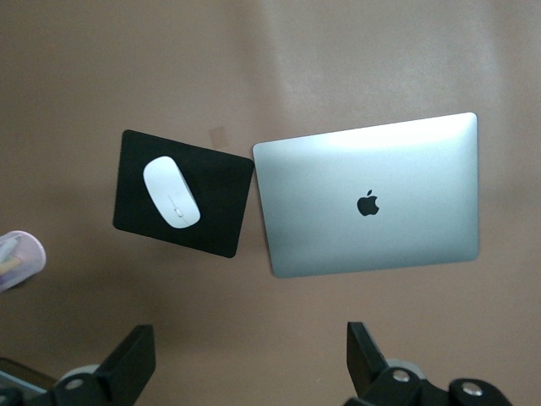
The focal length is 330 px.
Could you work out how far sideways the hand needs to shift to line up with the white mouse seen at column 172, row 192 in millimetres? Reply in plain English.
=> 139 millimeters left, approximately.
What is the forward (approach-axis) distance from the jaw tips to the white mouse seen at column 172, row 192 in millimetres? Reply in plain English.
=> 324 millimeters more.
